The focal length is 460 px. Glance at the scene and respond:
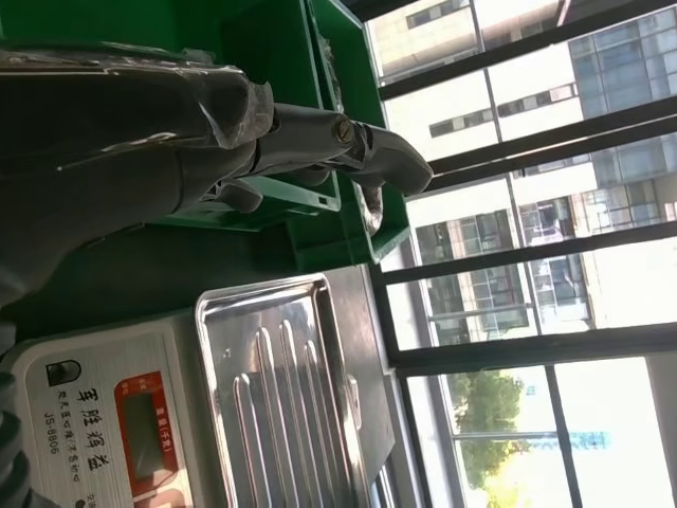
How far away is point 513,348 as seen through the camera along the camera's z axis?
2360mm

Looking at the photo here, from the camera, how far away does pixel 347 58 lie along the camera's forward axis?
0.830 m

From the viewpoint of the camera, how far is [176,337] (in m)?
0.297

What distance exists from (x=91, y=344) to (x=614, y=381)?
8.427 feet

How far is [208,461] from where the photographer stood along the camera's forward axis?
0.971ft

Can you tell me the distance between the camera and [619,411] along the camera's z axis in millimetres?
2290

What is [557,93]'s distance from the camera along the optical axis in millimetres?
2086

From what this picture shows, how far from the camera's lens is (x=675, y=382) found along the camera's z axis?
214.4cm

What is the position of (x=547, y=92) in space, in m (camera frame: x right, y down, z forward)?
(0.936, -0.725, 2.101)

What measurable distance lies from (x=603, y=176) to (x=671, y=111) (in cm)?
33.7

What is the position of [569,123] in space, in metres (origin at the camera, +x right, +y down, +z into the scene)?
(1.022, -0.579, 2.076)

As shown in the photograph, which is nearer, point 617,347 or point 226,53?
point 226,53

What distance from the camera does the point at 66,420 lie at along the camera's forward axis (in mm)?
250

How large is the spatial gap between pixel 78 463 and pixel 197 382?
0.080 m

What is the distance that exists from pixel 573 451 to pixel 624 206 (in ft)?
4.182

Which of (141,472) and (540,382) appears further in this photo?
(540,382)

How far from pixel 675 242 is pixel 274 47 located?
6.975ft

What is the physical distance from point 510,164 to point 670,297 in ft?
2.982

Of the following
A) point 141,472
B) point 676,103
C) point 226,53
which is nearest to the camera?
point 141,472

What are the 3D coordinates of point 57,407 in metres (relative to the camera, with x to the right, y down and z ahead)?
(-0.159, 0.087, 0.249)

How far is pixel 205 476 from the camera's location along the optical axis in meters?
0.293

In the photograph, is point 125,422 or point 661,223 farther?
point 661,223

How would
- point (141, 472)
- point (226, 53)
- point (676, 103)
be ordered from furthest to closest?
1. point (676, 103)
2. point (226, 53)
3. point (141, 472)
